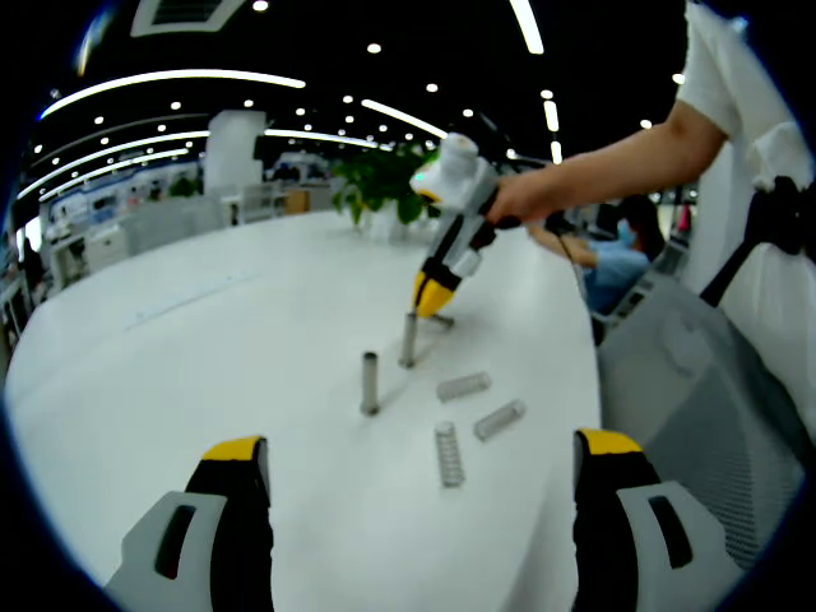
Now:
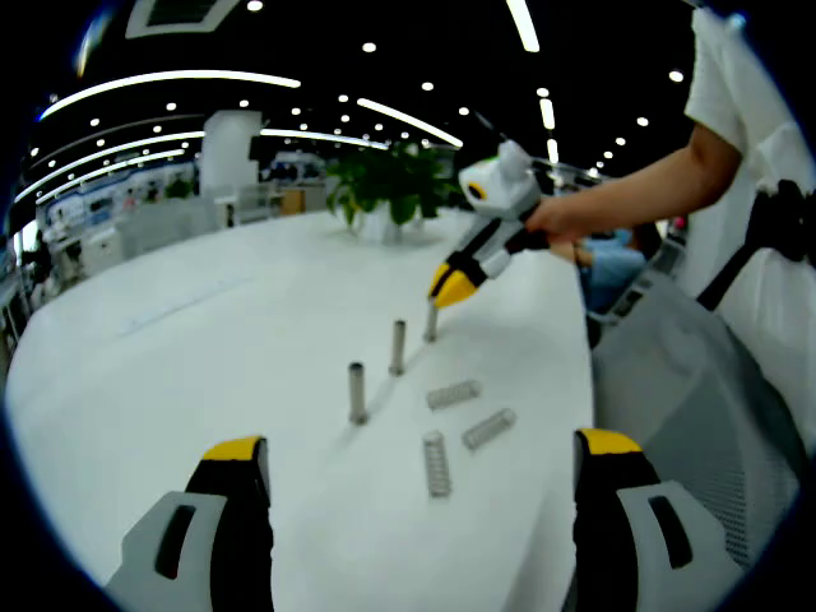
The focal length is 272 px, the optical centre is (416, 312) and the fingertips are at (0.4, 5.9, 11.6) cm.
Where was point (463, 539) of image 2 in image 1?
[475, 530]
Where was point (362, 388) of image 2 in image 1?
[376, 378]
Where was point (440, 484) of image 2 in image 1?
[452, 474]
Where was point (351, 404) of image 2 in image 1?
[363, 395]
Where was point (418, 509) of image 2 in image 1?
[429, 500]
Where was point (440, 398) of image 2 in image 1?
[450, 390]
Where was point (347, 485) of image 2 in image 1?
[358, 476]
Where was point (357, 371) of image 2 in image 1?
[371, 361]
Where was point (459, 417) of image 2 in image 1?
[470, 408]
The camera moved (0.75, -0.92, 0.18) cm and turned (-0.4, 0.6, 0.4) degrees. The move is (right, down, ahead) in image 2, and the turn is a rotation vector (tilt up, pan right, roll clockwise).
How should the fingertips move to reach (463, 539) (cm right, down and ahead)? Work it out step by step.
In image 1: (475, 530)
Lens distortion: too large to triangulate
Depth ≈ 12.6 cm
Right of the camera ≈ 3.0 cm
Down from the camera ≈ 14.5 cm
Offset = (right, down, depth) − fingertips = (3.0, 14.5, 12.6) − (0.4, 5.9, 11.6) = (2.6, 8.6, 1.0) cm
Would the fingertips close on that exact spot? no
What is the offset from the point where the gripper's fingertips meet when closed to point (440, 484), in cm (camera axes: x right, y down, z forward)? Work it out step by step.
In image 1: (452, 474)
Lens distortion: too large to triangulate
Depth ≈ 16.4 cm
Right of the camera ≈ 1.7 cm
Down from the camera ≈ 12.2 cm
Offset = (right, down, depth) − fingertips = (1.7, 12.2, 16.4) − (0.4, 5.9, 11.6) = (1.3, 6.3, 4.8) cm
Would the fingertips close on that exact spot? no
